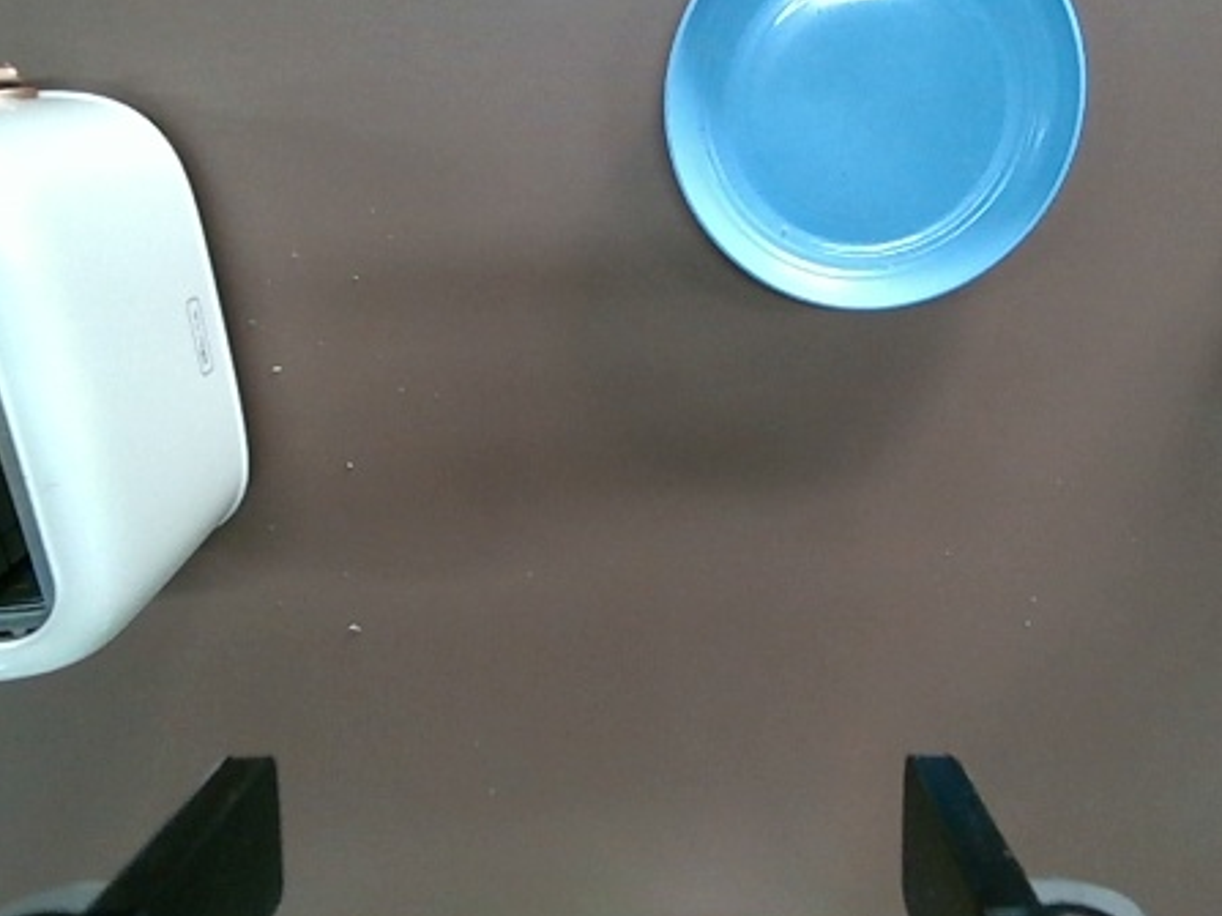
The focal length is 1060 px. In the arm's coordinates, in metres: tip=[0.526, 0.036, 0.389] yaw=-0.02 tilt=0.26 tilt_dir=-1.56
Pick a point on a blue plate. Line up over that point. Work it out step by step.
Blue plate: pixel (876, 77)
Going straight down, the gripper lands at: (632, 236)
Offset right in the image ≈ 0.121 m
Offset up in the image ≈ 0.075 m
Image right, in the arm's axes = (cos(yaw), sin(yaw)) = (cos(-0.02), sin(-0.02)) = (1.000, -0.020)
Image up, in the arm's axes = (-sin(yaw), cos(yaw)) = (0.020, 1.000)
Move = offset right * image right + offset up * image up = 0.121 * (1.000, -0.020) + 0.075 * (0.020, 1.000) = (0.122, 0.073) m
New position = tip + move = (0.526, 0.036) + (0.122, 0.073) = (0.648, 0.109) m
Distance to move = sqrt(0.122^2 + 0.073^2) = 0.142 m
Lined up to begin with (within 0.02 m)? 0.142 >= 0.02, so no
